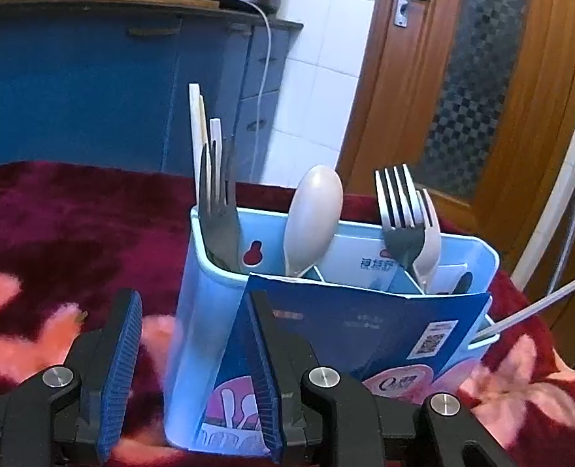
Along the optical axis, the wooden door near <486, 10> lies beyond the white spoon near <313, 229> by 946 millimetres.
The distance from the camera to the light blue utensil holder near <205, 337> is 156 millimetres.
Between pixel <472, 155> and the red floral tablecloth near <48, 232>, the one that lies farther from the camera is pixel <472, 155>.
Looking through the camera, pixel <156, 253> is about 324 millimetres away.
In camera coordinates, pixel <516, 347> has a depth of 344 millimetres.
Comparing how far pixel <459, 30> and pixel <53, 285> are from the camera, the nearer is pixel <53, 285>.
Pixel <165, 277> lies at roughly 303 millimetres from the camera.
